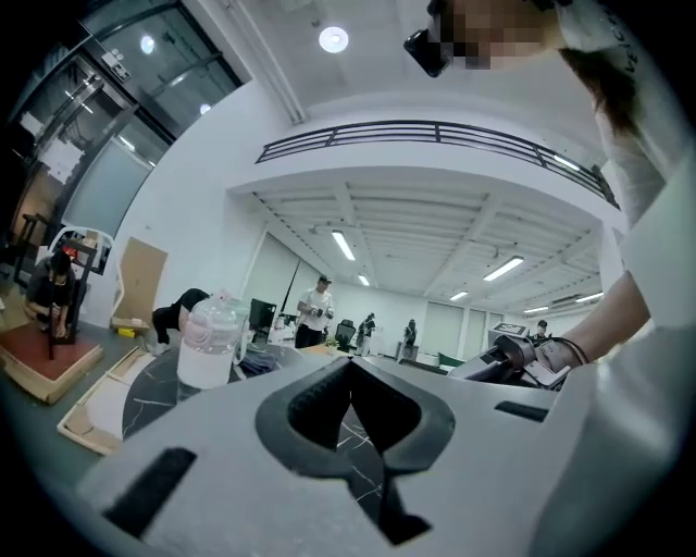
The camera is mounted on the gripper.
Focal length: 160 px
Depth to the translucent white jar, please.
0.16 meters
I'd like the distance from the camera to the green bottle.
not found
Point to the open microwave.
no open microwave in this image
